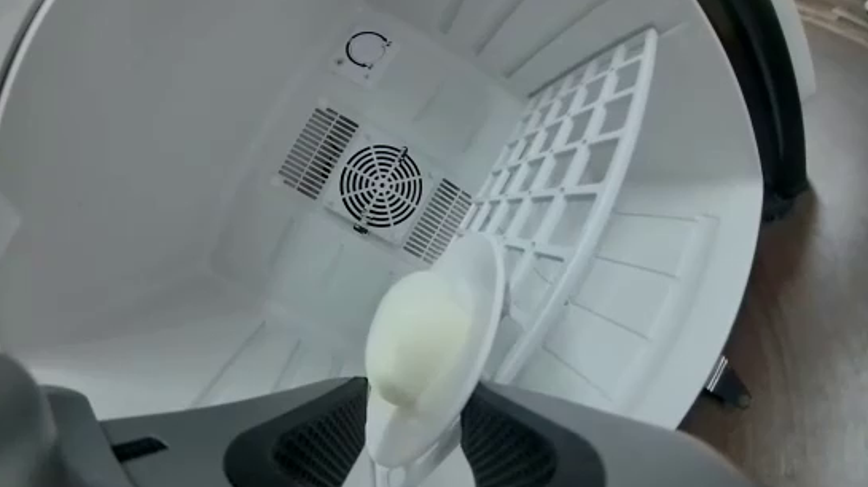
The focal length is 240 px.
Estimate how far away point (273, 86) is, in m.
0.181
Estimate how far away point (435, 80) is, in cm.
21.8
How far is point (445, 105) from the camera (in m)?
0.226
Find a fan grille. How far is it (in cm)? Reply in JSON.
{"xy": [379, 180], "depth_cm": 22.9}
